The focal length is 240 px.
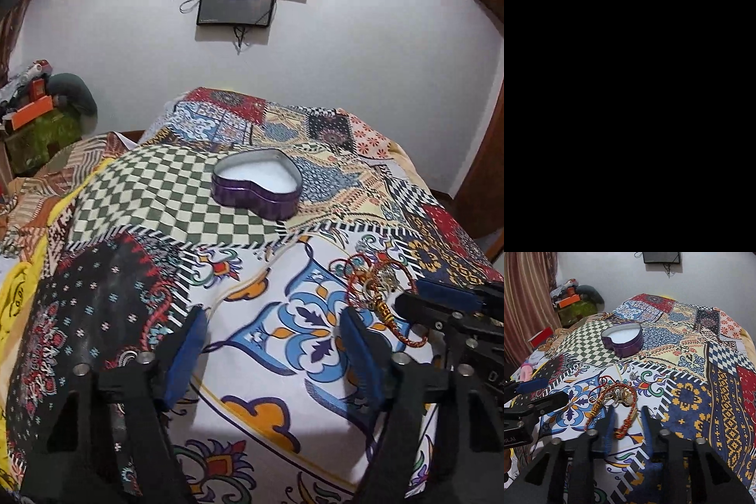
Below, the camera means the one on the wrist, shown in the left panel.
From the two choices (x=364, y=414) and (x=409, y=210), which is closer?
(x=364, y=414)

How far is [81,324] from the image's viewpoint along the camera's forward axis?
133 millimetres

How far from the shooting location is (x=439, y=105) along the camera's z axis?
1.077 m

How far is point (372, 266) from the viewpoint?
0.570 ft

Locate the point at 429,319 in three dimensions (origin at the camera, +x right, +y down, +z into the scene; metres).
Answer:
(0.108, 0.043, 0.112)

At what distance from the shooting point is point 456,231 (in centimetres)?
29.7

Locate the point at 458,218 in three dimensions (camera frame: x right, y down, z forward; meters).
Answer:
(1.769, -0.287, 1.468)

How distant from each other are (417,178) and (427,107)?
1272 millimetres

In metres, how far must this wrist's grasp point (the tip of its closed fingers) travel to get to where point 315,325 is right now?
0.025

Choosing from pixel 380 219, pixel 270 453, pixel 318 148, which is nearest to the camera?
pixel 270 453

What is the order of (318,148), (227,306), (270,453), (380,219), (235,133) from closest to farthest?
(270,453) → (227,306) → (380,219) → (318,148) → (235,133)

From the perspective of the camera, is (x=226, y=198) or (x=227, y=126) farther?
(x=227, y=126)

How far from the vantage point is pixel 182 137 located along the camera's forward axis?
1.420 feet

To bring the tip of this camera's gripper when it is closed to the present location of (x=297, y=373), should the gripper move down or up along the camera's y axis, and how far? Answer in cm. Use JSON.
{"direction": "down", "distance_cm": 2.4}

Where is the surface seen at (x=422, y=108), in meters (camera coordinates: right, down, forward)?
(1.175, -1.029, 1.135)

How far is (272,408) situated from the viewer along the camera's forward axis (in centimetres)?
9.1

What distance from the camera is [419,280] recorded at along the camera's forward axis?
0.155 m

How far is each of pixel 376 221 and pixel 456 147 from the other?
208.9cm

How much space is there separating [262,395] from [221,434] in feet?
0.095

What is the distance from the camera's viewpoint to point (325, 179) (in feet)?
1.010

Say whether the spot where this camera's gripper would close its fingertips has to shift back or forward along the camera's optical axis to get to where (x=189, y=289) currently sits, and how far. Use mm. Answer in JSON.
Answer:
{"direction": "forward", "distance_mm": 42}

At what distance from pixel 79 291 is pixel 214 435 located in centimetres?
14.3

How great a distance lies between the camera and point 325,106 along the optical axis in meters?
1.246

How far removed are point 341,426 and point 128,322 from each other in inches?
5.46

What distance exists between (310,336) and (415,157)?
6.515 ft

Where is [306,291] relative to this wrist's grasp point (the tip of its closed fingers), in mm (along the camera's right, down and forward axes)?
(22, -8, 17)

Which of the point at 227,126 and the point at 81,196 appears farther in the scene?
the point at 227,126
